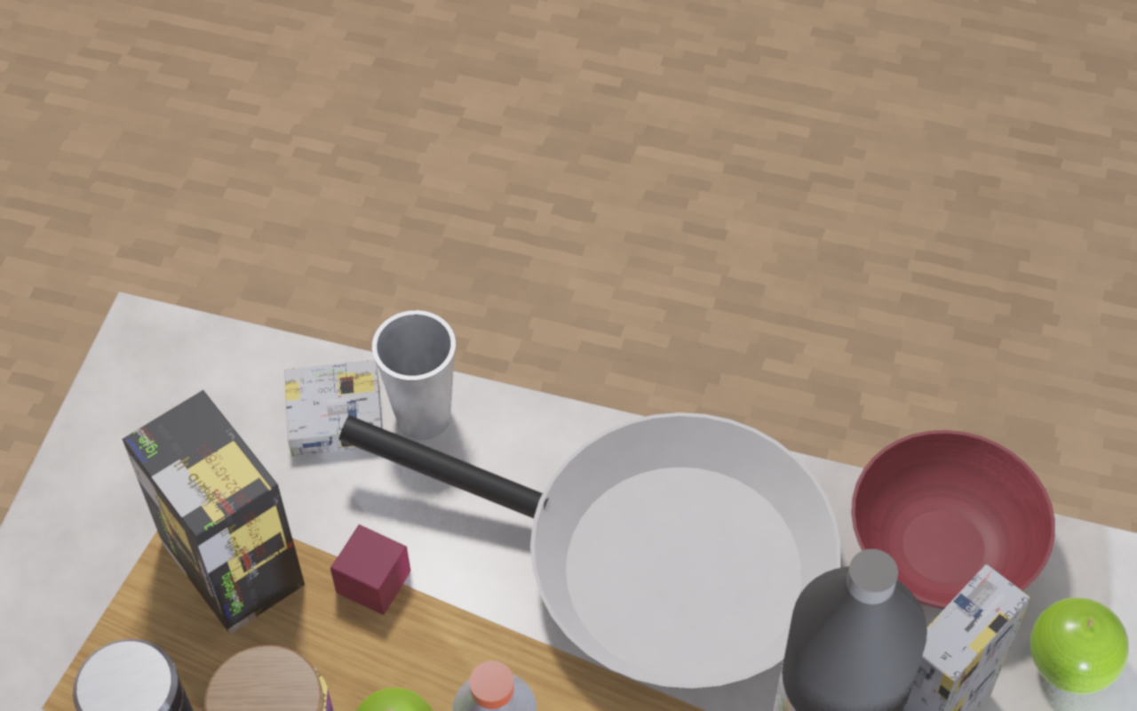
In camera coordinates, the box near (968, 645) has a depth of 4.4 feet.
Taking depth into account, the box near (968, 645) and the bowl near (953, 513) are 0.8 feet apart.
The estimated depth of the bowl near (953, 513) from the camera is 5.2 feet.
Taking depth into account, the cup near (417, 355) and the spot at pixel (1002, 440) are 4.1 feet apart.
